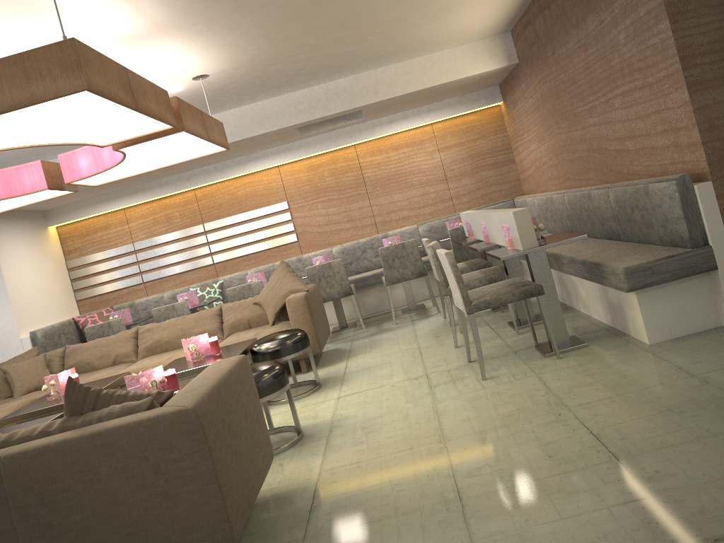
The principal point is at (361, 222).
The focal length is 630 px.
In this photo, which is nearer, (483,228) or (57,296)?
(483,228)

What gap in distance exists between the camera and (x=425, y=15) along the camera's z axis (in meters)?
4.96

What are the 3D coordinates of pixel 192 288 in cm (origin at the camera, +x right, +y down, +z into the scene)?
(-203, 79, 749)

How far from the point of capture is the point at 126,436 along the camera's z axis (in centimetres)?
204

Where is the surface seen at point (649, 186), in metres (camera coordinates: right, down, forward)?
(1.67, -0.21, 3.62)

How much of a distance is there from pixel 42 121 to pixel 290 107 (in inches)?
139

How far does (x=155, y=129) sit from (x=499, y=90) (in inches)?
186

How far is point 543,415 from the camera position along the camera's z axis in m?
2.82

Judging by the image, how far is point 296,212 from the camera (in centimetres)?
762

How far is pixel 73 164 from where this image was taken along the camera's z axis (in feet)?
15.1

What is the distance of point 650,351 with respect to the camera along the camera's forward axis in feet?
10.8

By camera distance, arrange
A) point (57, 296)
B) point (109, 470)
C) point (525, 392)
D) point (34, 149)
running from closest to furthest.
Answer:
point (109, 470) → point (525, 392) → point (34, 149) → point (57, 296)

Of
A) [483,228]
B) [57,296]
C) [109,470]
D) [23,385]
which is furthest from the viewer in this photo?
[57,296]

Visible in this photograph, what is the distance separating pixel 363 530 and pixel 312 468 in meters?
0.76

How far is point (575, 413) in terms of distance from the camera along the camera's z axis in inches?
108

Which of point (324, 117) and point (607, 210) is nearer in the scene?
point (607, 210)

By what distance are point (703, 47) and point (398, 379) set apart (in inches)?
103

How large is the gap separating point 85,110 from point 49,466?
163cm

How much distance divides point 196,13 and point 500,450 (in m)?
2.89

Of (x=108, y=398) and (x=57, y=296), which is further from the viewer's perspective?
(x=57, y=296)

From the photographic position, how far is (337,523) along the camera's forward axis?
2.32 metres

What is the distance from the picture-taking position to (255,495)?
7.81 feet

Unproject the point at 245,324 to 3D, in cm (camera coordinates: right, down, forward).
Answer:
(-101, 89, 544)
